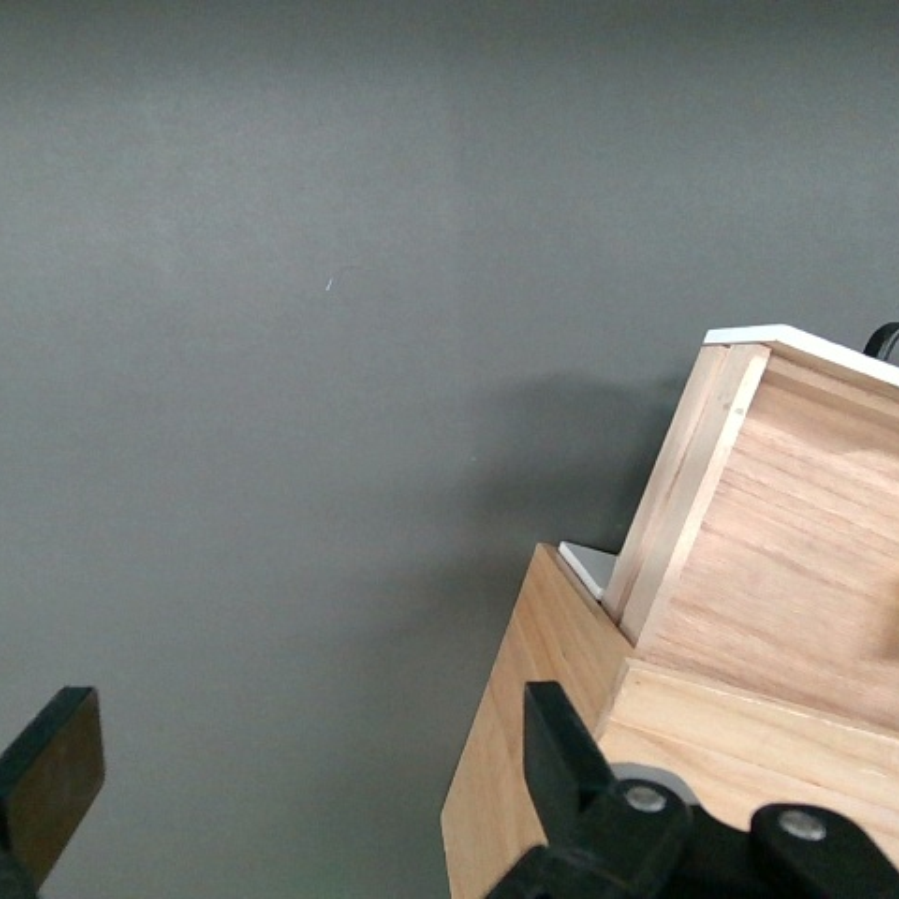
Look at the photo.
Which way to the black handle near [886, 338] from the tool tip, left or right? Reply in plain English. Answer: For alignment with the black handle near [886, 338], the direction of travel is right.
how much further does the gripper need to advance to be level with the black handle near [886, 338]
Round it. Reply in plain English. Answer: The forward distance from the fingertips along the approach axis to the black handle near [886, 338] is 24cm.
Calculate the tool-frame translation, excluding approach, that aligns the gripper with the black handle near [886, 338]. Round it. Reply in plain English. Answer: The in-plane displacement from the gripper axis to the black handle near [886, 338] amounts to 30cm to the right and 11cm up.
